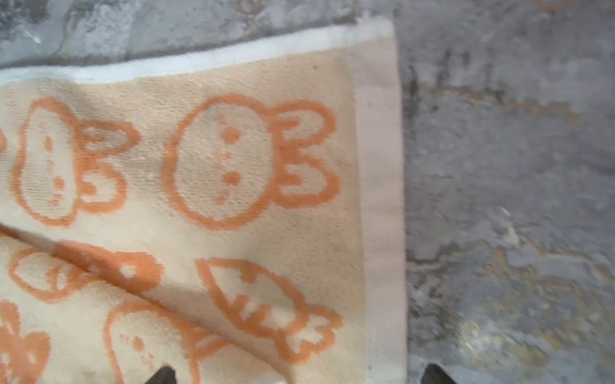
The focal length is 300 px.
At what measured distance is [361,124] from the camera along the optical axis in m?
0.110

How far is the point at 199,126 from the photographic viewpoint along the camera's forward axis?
124 mm

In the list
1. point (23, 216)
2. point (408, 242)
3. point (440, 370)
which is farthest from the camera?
point (23, 216)

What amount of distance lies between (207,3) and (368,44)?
2.57 inches

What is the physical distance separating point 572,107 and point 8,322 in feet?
0.811

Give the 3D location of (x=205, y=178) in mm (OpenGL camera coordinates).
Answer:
(-42, 5, -123)

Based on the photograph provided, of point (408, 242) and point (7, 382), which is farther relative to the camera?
point (7, 382)

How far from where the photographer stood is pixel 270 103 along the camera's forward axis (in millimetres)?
117

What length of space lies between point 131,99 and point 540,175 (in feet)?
0.517

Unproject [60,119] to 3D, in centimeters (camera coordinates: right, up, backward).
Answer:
(-11.2, 3.0, -13.4)

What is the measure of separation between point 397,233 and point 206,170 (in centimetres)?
7.9

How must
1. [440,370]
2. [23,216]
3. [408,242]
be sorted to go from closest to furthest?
1. [440,370]
2. [408,242]
3. [23,216]

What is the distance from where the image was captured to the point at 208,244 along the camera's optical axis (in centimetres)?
12.4

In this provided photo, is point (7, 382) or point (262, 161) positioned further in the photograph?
point (7, 382)

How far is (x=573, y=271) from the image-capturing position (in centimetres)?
9.7

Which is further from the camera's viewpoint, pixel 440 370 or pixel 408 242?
pixel 408 242

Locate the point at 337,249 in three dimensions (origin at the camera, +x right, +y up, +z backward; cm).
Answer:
(1.1, -2.1, -11.4)

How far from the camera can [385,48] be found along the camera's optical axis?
0.349 feet

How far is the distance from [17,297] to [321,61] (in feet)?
0.550

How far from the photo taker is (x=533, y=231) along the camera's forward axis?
99mm

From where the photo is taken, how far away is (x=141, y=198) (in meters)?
0.125

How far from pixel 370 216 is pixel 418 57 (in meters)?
0.053

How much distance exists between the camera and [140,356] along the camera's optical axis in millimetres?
114
